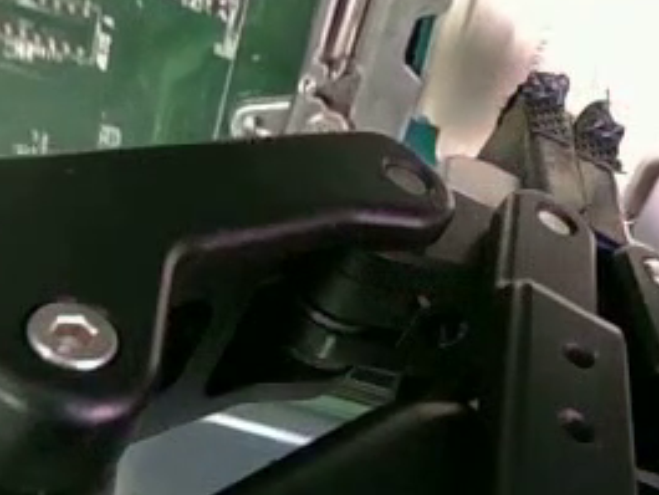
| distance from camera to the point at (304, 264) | 4.2 inches |
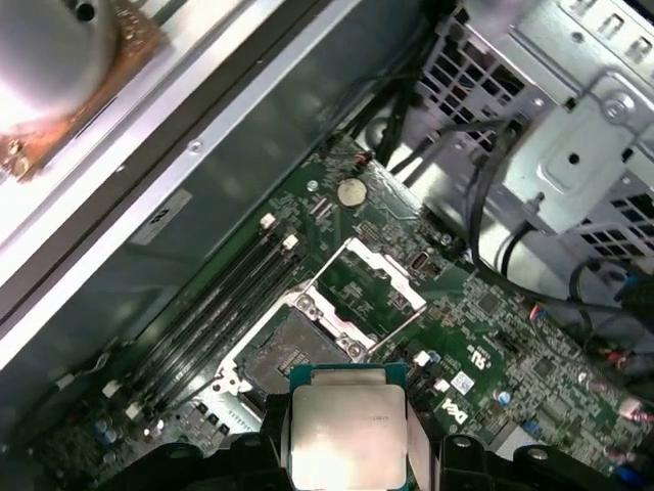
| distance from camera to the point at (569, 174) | 8.1 inches |
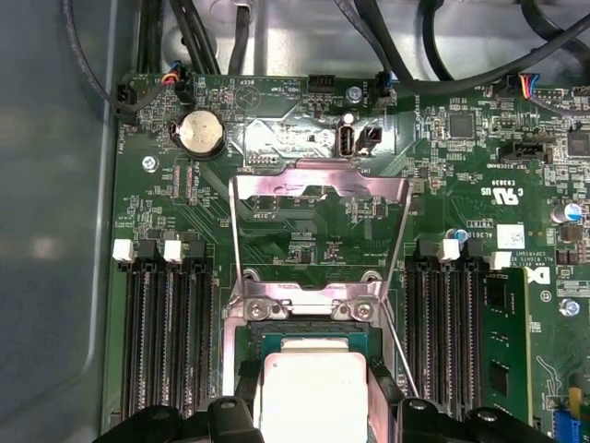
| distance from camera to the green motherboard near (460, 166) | 6.8 inches |
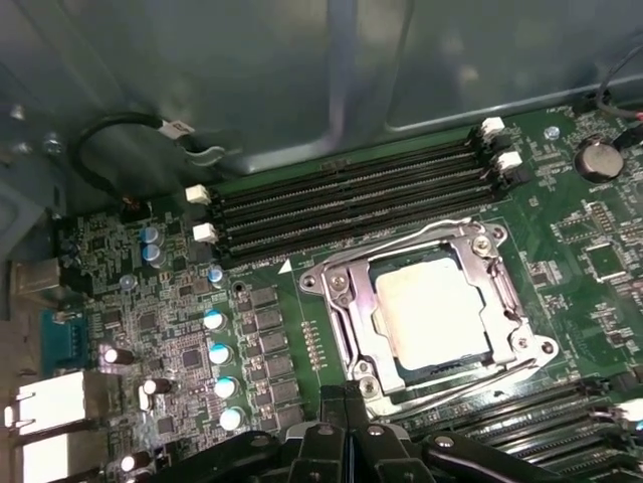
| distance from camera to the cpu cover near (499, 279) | 7.1 inches |
